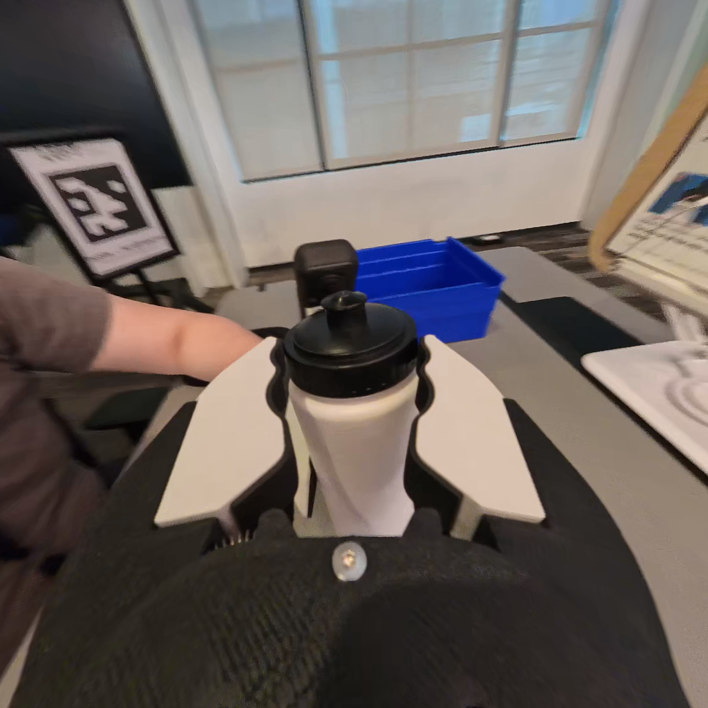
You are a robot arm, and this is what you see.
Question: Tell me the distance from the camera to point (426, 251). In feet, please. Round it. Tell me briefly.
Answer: Roughly 2 ft.

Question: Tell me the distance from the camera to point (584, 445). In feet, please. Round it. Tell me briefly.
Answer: Roughly 1 ft.

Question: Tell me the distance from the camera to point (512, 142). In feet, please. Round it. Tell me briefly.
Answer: Roughly 9 ft.

